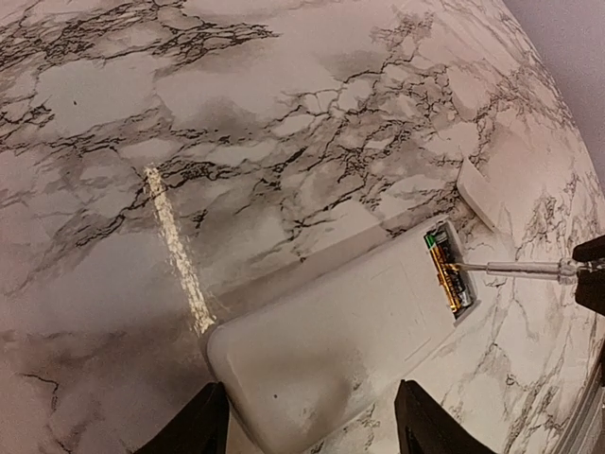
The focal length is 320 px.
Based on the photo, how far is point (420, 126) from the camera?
0.183 metres

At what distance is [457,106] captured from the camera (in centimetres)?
21.1

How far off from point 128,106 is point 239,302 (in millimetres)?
93

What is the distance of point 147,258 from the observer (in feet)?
0.343

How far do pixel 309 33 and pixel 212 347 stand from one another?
172mm

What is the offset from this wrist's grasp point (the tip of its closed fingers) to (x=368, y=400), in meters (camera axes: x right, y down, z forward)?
(0.021, 0.010, 0.015)

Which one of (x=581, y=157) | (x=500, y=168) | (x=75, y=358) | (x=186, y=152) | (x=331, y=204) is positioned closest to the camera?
(x=75, y=358)

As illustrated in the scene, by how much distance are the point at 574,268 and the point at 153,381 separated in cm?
17.3

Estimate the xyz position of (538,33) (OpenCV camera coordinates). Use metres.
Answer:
(0.447, -0.389, 0.424)

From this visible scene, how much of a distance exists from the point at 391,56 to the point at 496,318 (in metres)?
0.188

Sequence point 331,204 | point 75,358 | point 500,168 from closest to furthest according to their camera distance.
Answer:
point 75,358
point 331,204
point 500,168

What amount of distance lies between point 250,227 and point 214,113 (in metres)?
0.053

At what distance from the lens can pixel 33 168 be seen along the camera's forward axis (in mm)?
90

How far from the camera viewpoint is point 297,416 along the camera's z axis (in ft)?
0.314

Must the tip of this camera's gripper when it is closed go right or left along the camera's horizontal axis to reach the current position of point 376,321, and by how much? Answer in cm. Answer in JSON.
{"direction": "right", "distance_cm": 2.5}

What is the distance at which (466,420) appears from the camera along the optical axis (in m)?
0.149

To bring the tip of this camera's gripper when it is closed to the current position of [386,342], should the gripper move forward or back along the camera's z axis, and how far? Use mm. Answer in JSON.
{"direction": "forward", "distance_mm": 24}

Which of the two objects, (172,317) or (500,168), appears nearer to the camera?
(172,317)

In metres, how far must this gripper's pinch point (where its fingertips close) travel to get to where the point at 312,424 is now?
0.013

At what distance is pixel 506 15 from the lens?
15.39 inches

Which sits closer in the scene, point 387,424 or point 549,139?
point 387,424

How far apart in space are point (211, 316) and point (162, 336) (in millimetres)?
20

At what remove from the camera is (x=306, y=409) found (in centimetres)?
9.8

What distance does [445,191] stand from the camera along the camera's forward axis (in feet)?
0.587

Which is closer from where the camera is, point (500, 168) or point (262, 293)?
point (262, 293)

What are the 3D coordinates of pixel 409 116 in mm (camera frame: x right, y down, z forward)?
(62, -72, 181)

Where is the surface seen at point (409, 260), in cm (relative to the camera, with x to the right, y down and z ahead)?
(4.3, 1.2, 13.2)
